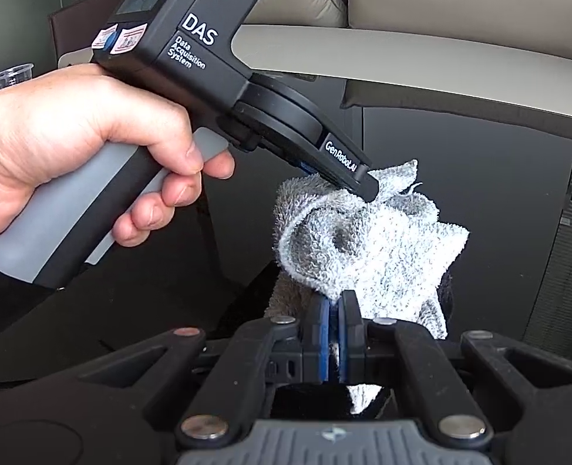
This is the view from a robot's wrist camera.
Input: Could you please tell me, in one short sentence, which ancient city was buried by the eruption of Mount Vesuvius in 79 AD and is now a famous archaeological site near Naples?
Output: The city was Pompeii.
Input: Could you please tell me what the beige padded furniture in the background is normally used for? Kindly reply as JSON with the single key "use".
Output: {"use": "sitting"}
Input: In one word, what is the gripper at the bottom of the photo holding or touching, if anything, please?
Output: Towel
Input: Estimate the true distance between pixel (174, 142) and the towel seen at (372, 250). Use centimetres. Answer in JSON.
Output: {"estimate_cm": 9.6}
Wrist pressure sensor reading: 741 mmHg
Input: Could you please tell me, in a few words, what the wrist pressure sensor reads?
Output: 741 mmHg
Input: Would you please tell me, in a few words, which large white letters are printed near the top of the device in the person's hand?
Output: The letters "DAS"
